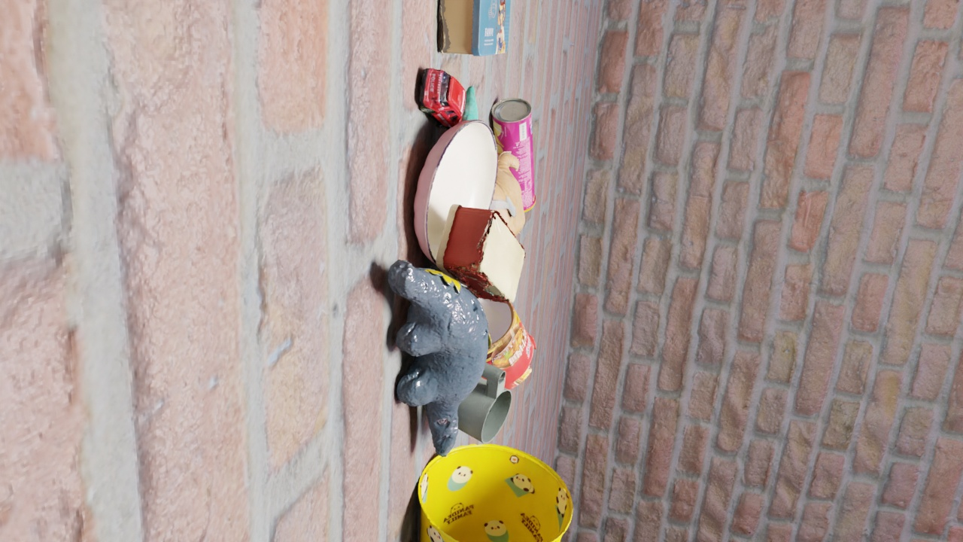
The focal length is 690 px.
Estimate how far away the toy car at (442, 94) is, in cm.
84.8
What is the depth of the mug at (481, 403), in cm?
98.9
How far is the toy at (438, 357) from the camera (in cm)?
87.2
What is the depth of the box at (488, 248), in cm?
89.5
